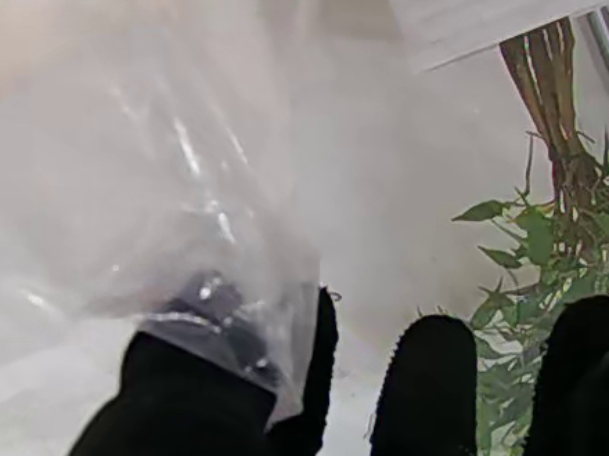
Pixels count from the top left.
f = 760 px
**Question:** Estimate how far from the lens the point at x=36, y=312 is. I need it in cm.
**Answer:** 45.5 centimetres

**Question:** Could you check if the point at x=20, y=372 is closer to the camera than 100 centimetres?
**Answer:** yes

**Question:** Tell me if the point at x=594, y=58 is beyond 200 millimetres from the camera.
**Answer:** yes

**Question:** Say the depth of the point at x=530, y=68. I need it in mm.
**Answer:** 452 millimetres

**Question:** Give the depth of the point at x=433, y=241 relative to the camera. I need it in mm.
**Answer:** 448 millimetres

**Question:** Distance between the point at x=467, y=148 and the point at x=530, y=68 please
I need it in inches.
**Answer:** 2.4 inches

